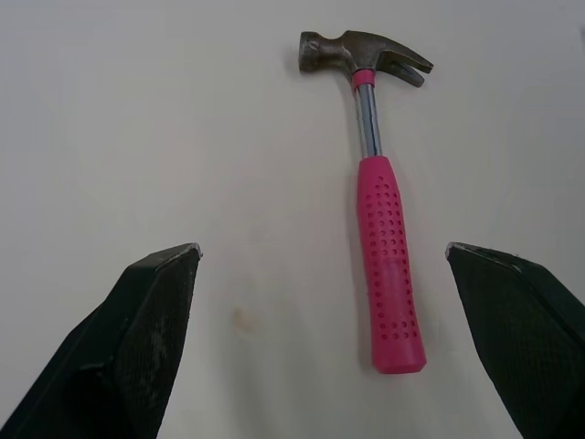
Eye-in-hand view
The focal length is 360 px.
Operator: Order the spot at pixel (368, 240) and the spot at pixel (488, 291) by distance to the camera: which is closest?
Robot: spot at pixel (488, 291)
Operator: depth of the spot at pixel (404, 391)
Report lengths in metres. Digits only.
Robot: 0.16
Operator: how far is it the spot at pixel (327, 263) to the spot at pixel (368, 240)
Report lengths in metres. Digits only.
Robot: 0.02
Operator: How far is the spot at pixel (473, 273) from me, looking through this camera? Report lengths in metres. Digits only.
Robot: 0.09
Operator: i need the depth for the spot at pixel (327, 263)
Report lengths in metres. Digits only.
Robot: 0.18
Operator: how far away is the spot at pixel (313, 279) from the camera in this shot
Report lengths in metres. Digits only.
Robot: 0.17
